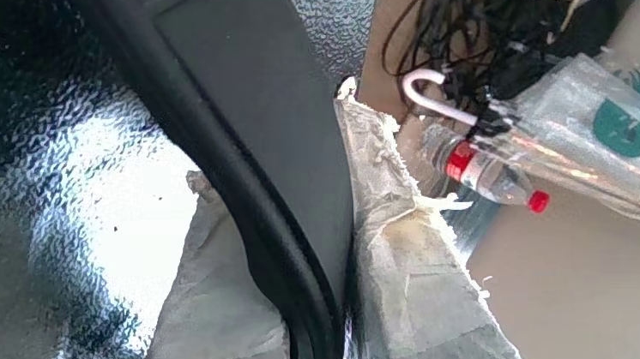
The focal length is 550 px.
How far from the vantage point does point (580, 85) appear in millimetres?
725

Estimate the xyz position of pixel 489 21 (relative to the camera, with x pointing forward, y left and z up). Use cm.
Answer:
(86.2, -25.3, 24.0)

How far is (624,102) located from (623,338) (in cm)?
35.0

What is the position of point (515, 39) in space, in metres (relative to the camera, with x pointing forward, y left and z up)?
(0.923, -0.310, 0.226)

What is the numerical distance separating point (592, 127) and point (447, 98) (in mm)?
222

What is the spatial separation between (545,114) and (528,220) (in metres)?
0.263

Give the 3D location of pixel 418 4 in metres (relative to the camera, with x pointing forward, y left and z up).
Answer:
(0.737, -0.127, 0.231)

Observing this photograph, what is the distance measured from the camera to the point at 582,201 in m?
0.905

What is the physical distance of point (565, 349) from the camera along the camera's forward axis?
883 millimetres

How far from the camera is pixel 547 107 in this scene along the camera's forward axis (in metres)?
0.735

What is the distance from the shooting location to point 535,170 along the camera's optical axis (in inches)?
30.40

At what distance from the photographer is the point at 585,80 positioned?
726 mm

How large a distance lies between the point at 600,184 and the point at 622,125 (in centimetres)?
8.2

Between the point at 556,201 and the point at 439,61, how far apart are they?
11.96 inches

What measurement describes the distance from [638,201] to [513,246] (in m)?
0.232

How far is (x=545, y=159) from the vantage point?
75.3 cm

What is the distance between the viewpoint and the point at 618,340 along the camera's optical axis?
2.795ft

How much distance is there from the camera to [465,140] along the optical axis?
86.4 centimetres
